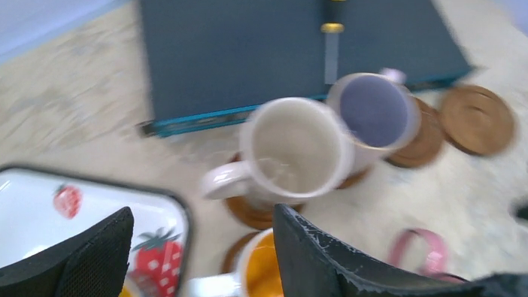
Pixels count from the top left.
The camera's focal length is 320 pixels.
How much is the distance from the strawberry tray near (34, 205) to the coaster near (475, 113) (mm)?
610

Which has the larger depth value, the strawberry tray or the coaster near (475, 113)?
coaster

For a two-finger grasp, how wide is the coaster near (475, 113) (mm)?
105

